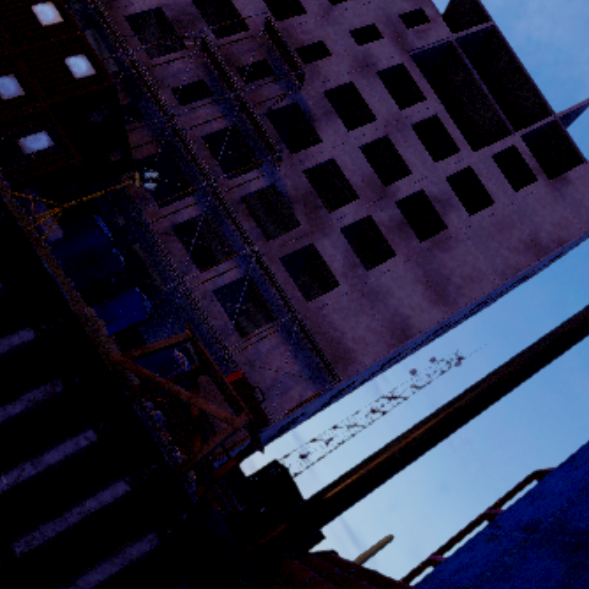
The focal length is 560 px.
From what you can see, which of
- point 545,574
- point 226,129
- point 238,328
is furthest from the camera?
point 238,328

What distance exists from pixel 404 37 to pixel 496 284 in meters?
17.5

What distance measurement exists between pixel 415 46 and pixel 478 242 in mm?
13952

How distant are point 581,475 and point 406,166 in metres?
22.1

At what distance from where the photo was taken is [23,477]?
4783 mm

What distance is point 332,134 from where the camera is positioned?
115 feet

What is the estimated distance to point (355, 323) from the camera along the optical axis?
31138 mm

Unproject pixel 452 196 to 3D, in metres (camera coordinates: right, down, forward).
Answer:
(9.97, -6.04, 34.91)

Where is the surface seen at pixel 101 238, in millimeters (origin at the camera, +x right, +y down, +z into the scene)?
(-7772, -2135, 26111)

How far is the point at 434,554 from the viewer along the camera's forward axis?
2753 cm

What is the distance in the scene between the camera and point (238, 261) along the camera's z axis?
3148cm

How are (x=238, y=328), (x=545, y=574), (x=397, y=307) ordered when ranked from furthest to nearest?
(x=238, y=328)
(x=397, y=307)
(x=545, y=574)

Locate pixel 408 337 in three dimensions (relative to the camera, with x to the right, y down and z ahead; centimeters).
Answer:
(652, 247, 3127)

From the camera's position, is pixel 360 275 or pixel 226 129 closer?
pixel 360 275

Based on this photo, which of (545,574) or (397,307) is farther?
(397,307)

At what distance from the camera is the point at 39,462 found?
4.83 meters

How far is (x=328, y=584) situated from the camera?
2.96m

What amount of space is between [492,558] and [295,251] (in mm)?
19764

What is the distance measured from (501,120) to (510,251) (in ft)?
31.9

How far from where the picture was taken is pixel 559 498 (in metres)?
18.3

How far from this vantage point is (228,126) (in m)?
34.2

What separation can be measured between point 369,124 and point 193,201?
11842 mm
